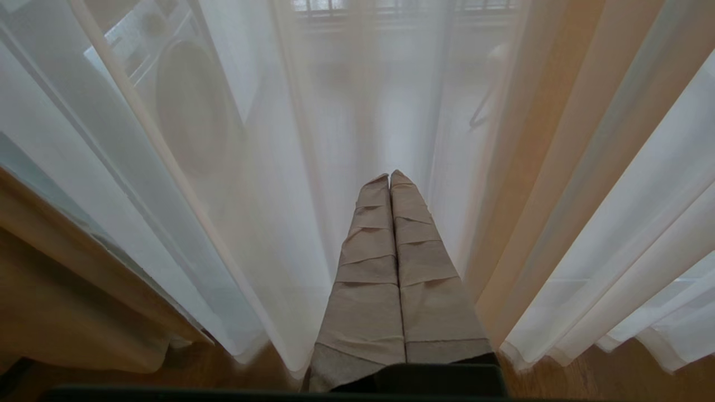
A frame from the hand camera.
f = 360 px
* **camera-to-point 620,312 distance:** 83 cm
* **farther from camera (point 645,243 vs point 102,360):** point 102,360
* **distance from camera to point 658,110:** 43 cm
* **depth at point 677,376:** 104 cm
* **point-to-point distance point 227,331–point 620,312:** 105 cm
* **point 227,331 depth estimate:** 108 cm
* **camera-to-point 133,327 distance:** 109 cm
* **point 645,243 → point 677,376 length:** 74 cm
